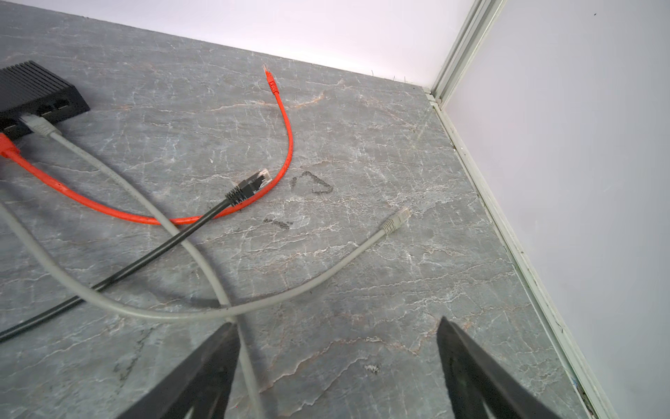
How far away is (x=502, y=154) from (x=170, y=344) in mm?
473

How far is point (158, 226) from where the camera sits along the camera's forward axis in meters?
0.210

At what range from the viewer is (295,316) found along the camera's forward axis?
191 millimetres

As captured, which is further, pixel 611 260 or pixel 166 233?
pixel 611 260

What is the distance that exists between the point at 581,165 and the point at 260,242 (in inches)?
14.78

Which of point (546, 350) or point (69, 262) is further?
point (546, 350)

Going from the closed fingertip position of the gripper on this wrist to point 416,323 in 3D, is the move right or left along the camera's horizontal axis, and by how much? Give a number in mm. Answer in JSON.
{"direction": "right", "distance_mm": 70}

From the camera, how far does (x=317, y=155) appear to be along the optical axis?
12.07 inches

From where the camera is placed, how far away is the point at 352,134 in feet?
1.148

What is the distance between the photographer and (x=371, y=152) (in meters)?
0.334

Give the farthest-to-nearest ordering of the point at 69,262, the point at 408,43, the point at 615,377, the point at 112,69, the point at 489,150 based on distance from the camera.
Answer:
1. the point at 408,43
2. the point at 489,150
3. the point at 112,69
4. the point at 615,377
5. the point at 69,262

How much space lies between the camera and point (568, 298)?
0.927 feet

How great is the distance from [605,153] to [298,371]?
14.79 inches

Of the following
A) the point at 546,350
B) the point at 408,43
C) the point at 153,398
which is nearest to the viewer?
the point at 153,398

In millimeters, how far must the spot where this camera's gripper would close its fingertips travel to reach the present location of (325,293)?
115

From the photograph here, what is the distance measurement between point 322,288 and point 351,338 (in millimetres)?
44

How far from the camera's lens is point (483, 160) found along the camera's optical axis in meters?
0.421

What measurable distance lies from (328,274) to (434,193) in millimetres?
184

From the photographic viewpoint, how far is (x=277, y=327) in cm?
18.3

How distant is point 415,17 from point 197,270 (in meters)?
0.523

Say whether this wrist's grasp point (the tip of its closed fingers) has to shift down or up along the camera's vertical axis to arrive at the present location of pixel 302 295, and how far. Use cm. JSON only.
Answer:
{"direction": "down", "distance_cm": 2.5}

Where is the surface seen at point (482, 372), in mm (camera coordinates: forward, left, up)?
(66, -40, -45)

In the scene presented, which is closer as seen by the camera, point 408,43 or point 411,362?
point 411,362

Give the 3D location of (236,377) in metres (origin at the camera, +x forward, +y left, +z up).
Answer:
(0.161, 0.070, -0.113)

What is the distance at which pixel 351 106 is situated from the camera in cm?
39.5

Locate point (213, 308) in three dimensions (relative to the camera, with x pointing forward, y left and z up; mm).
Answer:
(182, 97, -78)

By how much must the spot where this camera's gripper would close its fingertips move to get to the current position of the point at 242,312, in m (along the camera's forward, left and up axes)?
(0.074, 0.068, -0.024)
